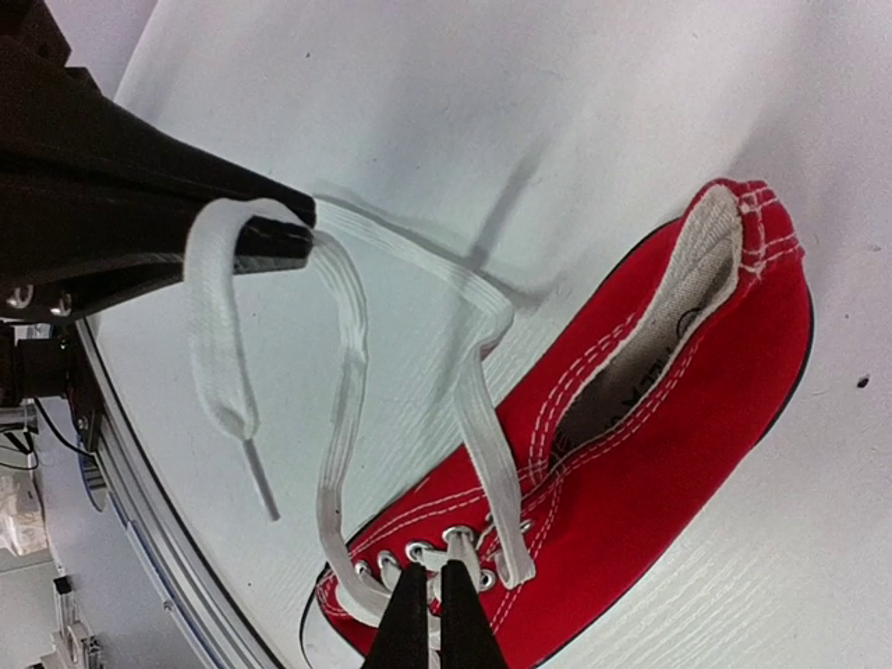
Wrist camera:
1. Shift needed to aim at the red shoe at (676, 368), excluding any forward motion in m? Leave out the unit. Positive means right and down.
0.054, -0.035
2. Along the tool's pointing axis, how far past the tip is the red shoe in m? Leave out the unit.
0.028
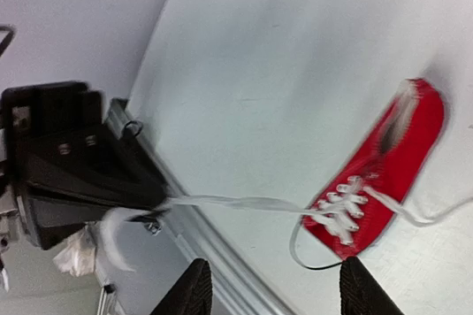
3. Along the tool's pointing axis, how far past the tip is the red shoe in m? Leave out the unit.
0.167
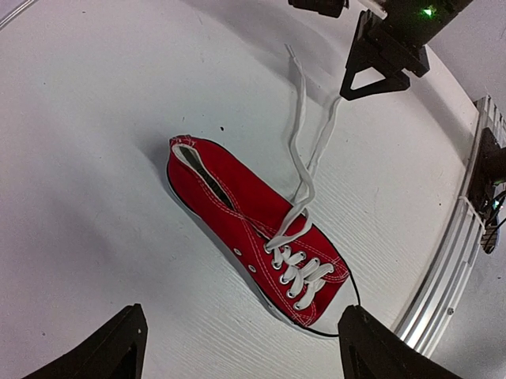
4. Along the tool's pointing axis, how far past the tip is the shoe in m? Leave out the unit.
0.112
